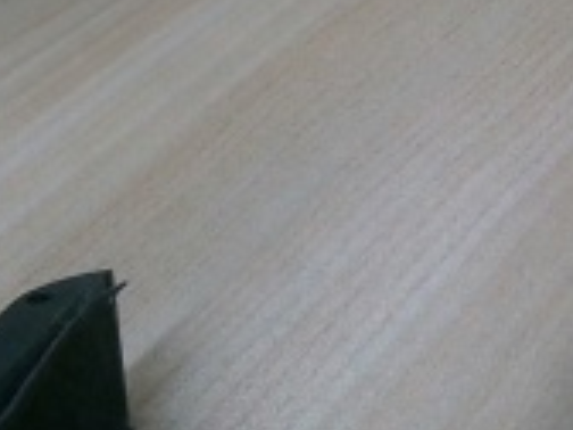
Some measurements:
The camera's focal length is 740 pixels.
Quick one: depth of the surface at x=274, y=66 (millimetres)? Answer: Approximately 140 millimetres.
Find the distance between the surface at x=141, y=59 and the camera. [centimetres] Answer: Approximately 14.3 centimetres.
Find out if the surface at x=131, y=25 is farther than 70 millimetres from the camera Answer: Yep.
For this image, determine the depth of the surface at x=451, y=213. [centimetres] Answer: Approximately 12.0 centimetres.
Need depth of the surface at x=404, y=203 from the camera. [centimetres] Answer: Approximately 12.2 centimetres.
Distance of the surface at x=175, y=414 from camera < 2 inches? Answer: Nope.
